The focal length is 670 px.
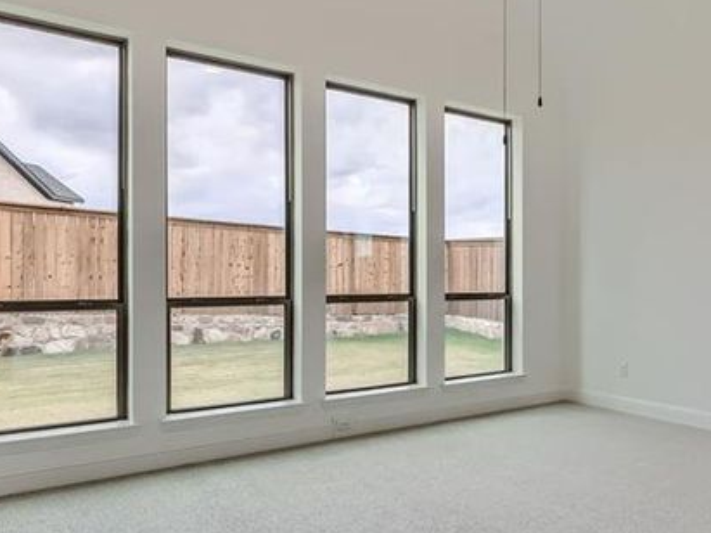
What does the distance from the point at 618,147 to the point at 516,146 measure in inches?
37.2

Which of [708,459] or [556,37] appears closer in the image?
[708,459]

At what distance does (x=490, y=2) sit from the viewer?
18.8 feet

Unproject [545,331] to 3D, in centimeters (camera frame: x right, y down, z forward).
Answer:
(182, 62, 608)

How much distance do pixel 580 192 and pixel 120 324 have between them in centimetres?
400

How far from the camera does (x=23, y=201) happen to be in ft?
14.1

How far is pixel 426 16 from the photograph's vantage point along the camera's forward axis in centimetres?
545

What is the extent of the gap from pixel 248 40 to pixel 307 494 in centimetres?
298

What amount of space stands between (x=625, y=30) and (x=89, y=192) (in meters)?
4.32

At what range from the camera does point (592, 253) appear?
591cm

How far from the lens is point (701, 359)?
489cm

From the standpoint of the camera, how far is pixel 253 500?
12.4ft

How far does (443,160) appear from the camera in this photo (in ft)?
18.4

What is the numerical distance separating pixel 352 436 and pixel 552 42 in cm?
397

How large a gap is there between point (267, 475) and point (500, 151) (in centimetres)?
354

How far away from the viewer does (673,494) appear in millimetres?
3442

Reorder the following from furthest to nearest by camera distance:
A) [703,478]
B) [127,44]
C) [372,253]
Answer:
[372,253]
[127,44]
[703,478]

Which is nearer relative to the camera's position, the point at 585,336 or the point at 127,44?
the point at 127,44

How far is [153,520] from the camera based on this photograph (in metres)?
3.60

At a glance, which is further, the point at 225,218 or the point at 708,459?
the point at 225,218

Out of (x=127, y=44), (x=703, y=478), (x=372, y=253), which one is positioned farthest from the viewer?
(x=372, y=253)

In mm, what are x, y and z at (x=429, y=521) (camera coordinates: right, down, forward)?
(391, 1273, 3297)

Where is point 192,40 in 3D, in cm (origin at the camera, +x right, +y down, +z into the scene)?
(-98, -144, 462)
